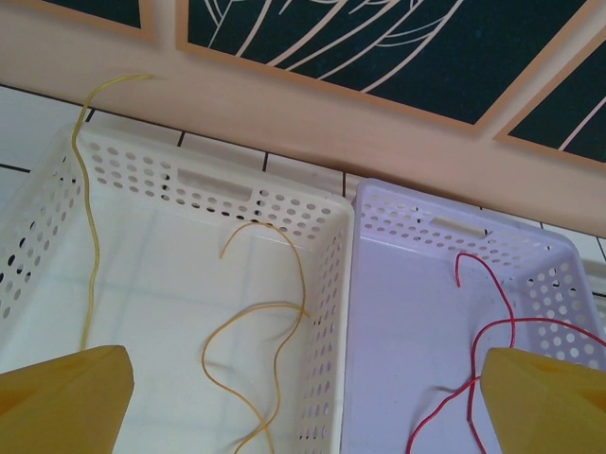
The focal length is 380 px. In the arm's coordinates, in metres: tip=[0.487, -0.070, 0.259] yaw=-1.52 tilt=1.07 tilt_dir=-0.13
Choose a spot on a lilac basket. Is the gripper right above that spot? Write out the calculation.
Lilac basket: pixel (415, 323)
Going straight down, the gripper lands at: (211, 436)
Gap right in the picture ~ 0.194 m
Gap up in the picture ~ 0.107 m
Picture right, in the arm's axes = (cos(yaw), sin(yaw)) = (cos(-1.52), sin(-1.52)) = (0.051, -0.999)
Picture up, in the arm's axes = (-sin(yaw), cos(yaw)) = (0.999, 0.051)
Move = gap right * picture right + gap up * picture up = 0.194 * (0.051, -0.999) + 0.107 * (0.999, 0.051) = (0.117, -0.188) m
New position = tip + move = (0.487, -0.070) + (0.117, -0.188) = (0.604, -0.258) m
Distance to move = sqrt(0.117**2 + (-0.188)**2) = 0.221 m
Lined up (within 0.02 m)? 0.221 >= 0.02, so no
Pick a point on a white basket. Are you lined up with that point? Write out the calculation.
White basket: pixel (169, 203)
Going straight down, the gripper lands at: (211, 436)
Gap right in the picture ~ -0.067 m
Gap up in the picture ~ 0.197 m
Picture right, in the arm's axes = (cos(yaw), sin(yaw)) = (cos(-1.52), sin(-1.52)) = (0.051, -0.999)
Picture up, in the arm's axes = (-sin(yaw), cos(yaw)) = (0.999, 0.051)
Move = gap right * picture right + gap up * picture up = -0.067 * (0.051, -0.999) + 0.197 * (0.999, 0.051) = (0.193, 0.077) m
New position = tip + move = (0.487, -0.070) + (0.193, 0.077) = (0.680, 0.007) m
Distance to move = sqrt(0.193**2 + 0.077**2) = 0.208 m
Lined up (within 0.02 m)? 0.208 >= 0.02, so no
